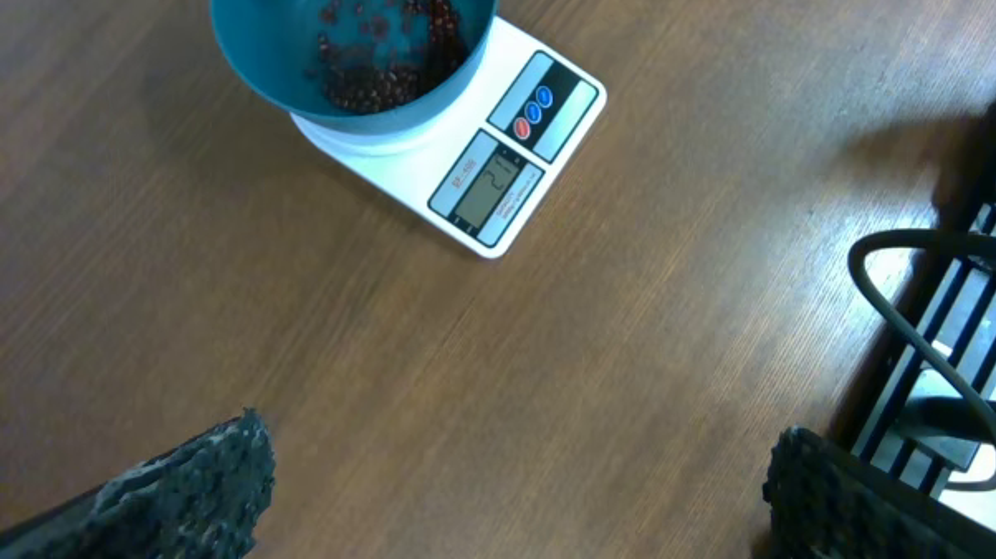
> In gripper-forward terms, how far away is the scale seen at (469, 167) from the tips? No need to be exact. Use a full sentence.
Looking down the gripper's axis, the fingertips are behind the scale seen at (469, 167) by 12 inches.
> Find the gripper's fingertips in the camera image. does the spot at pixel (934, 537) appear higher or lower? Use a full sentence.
In the camera image, the spot at pixel (934, 537) appears lower than the gripper's fingertips.
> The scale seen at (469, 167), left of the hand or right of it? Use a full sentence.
The scale seen at (469, 167) lies to the gripper's left.
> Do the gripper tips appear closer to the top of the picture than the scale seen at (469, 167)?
No.
